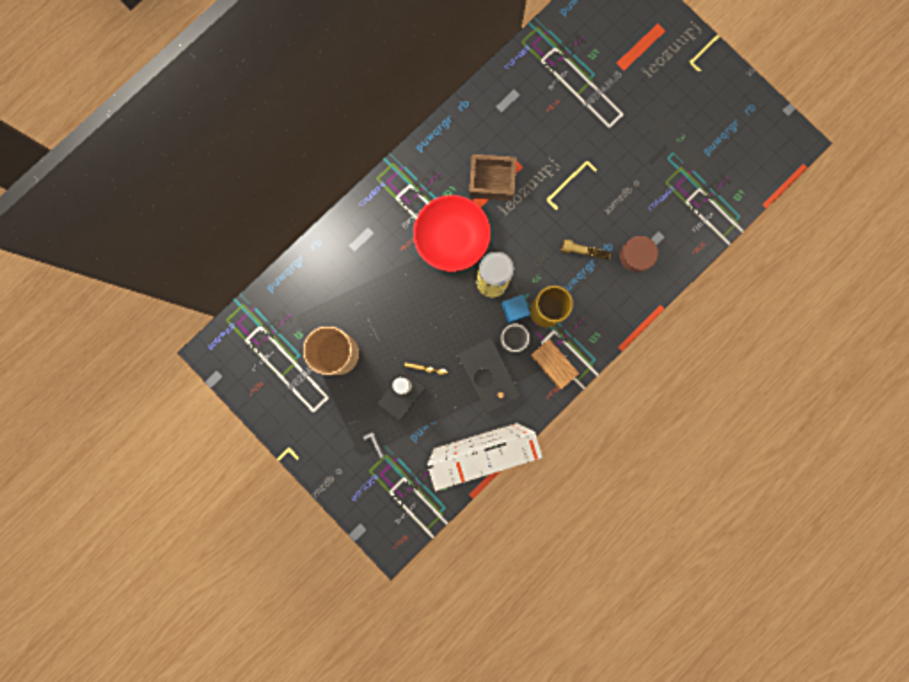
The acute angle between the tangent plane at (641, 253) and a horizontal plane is 0 degrees.
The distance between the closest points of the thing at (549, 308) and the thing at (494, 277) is 52 mm.
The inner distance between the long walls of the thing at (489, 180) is 52 mm.
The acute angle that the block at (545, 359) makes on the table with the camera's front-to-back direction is 39 degrees.
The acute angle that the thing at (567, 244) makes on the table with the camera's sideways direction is 13 degrees.
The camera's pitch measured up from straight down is 5 degrees.
